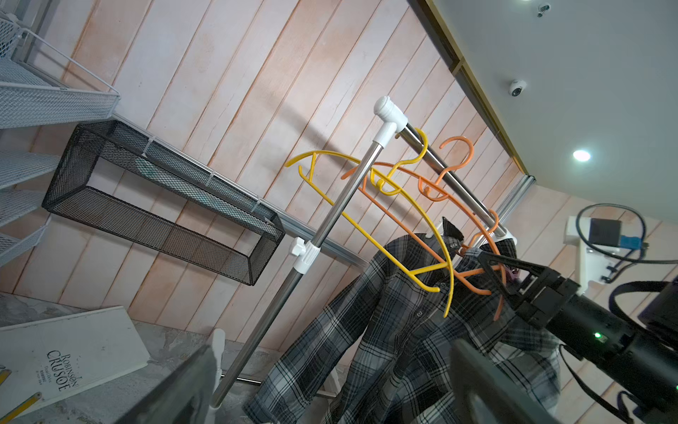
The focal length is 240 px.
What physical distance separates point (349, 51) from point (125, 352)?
2.449 feet

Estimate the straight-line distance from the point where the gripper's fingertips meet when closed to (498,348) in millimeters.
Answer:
441

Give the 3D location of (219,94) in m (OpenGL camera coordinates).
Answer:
(-0.223, 0.226, -0.466)

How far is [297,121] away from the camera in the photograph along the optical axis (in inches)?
21.50

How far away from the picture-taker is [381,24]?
540 millimetres

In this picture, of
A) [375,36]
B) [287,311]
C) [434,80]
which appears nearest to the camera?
[375,36]

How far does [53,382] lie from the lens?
1.222ft

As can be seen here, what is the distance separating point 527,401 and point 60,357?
0.643 m

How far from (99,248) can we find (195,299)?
8.73 inches

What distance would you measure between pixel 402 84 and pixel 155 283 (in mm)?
753

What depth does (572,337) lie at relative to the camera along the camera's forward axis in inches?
10.33

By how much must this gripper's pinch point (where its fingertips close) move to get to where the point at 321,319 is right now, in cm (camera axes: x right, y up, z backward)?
(-3.0, -20.2, -52.9)

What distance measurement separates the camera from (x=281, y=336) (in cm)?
74.5

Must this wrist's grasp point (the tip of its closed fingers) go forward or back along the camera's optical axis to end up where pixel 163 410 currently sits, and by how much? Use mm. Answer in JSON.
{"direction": "back", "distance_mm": 31}

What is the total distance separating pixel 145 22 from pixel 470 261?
680 millimetres

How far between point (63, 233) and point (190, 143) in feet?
0.950

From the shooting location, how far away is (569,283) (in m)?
0.274

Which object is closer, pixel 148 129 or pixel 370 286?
pixel 148 129

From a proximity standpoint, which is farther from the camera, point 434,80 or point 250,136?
point 434,80

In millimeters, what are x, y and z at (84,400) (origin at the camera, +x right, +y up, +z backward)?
(-409, -282, -388)

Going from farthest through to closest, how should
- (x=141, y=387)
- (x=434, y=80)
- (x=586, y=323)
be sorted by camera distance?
(x=434, y=80)
(x=141, y=387)
(x=586, y=323)

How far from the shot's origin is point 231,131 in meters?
0.508

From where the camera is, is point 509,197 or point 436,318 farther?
point 509,197

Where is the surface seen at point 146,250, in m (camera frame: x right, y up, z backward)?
(-0.416, -0.070, -0.528)

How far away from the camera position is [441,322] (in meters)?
0.464

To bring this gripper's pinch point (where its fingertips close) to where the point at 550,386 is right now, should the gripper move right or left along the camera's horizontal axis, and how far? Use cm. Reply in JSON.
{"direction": "right", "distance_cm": 31.1}

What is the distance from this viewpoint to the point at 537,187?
2.681ft
